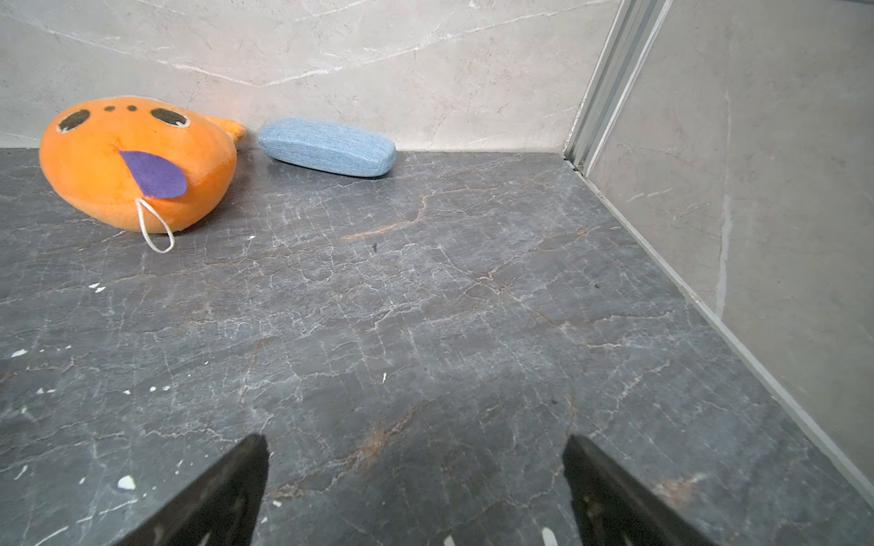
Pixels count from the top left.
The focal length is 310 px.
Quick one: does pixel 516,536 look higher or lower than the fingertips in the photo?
Lower.
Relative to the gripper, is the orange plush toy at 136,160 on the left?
Yep.
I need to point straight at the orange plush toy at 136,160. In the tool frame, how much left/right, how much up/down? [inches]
7.4 inches left; 2.4 inches up.
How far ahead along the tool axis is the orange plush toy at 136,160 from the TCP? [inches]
Roughly 5.7 inches.
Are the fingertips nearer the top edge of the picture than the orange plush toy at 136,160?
Nope.
